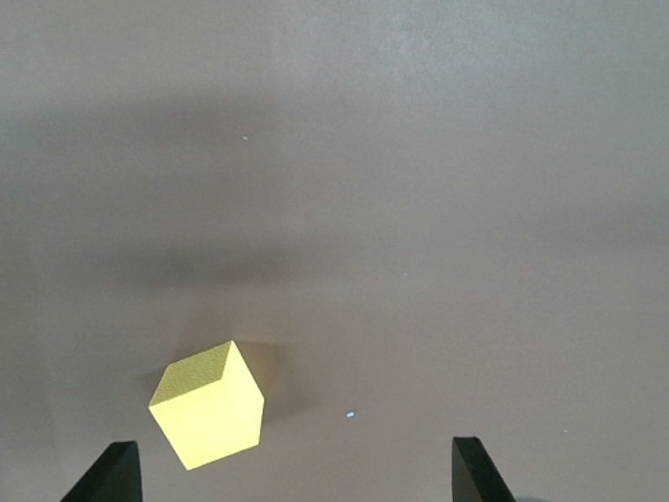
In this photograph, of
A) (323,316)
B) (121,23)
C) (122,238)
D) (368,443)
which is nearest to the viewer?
(121,23)

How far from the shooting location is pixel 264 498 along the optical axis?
48.3 cm

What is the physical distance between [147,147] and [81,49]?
0.08 m

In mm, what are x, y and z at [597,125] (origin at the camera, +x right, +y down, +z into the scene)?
(193, -93, 389)

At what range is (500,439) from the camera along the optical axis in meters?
0.47

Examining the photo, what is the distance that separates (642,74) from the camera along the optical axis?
0.38 metres

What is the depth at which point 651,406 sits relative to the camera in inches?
18.52

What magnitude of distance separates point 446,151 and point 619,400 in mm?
277

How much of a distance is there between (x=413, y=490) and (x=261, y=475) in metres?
0.14

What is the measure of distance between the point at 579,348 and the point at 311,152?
279mm

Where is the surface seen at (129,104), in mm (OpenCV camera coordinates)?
(-144, -103, 370)

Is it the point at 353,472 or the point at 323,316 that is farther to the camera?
the point at 353,472

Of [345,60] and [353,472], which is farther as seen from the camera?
[353,472]

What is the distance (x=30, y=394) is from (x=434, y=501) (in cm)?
37.1

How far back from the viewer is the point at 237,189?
392mm

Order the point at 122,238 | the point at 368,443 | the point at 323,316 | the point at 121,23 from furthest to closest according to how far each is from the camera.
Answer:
1. the point at 368,443
2. the point at 323,316
3. the point at 122,238
4. the point at 121,23

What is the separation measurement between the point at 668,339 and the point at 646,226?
0.11 meters

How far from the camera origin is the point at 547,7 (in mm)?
362

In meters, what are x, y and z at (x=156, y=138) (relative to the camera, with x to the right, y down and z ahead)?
(-0.127, -0.080, 0.378)

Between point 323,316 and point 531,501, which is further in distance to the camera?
point 531,501

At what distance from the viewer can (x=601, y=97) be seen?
38.3 centimetres

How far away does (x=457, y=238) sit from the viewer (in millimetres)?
412

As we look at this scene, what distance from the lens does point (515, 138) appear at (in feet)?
1.28
